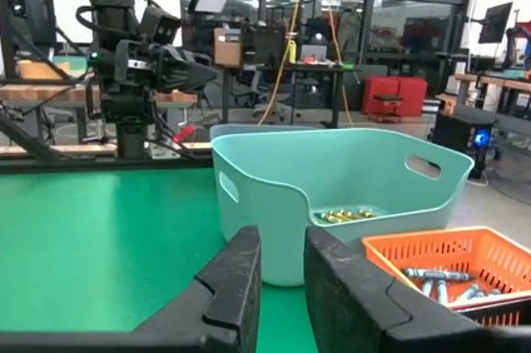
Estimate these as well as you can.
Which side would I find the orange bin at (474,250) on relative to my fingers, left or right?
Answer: right
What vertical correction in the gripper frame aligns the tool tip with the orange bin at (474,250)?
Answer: Down by 164 mm
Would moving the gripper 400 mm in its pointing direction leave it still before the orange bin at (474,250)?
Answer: No
